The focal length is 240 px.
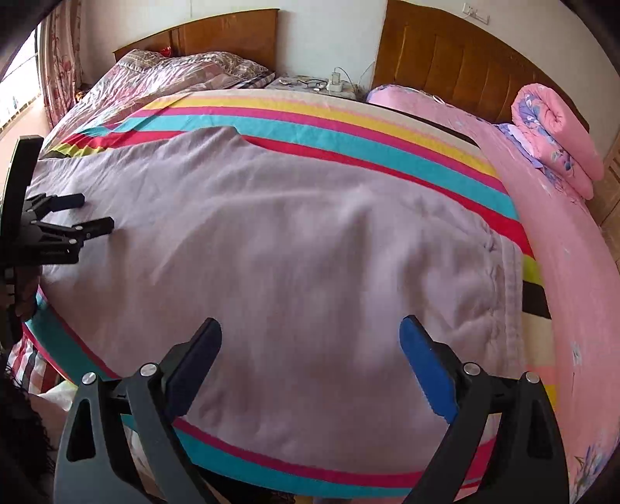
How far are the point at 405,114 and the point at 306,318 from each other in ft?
1.501

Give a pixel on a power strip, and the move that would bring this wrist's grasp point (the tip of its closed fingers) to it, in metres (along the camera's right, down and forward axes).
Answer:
(333, 86), offset (0.109, -0.952, 0.921)

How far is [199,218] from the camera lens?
19.6 cm

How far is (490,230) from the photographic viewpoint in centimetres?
19.1

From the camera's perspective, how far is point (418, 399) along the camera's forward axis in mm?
127

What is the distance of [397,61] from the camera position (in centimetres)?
94.1

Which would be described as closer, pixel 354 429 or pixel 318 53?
pixel 354 429

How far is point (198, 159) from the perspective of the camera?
0.788 ft

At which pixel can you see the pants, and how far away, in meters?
(291,240), 0.184 meters

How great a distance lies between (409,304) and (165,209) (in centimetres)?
23.4

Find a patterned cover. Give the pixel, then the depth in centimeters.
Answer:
[174,78], 89.7 centimeters

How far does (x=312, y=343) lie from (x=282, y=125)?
0.312 metres

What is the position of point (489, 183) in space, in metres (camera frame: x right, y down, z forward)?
(0.295, -0.121, 0.305)

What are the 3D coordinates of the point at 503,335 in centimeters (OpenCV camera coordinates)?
(15.6, 6.4, 14.1)

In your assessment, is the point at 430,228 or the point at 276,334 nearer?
the point at 276,334

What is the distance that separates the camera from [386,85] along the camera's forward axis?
0.972m

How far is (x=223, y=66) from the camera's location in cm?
100.4

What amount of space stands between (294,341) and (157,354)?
0.096m

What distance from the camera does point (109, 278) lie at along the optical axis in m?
0.153

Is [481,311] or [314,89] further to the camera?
[314,89]
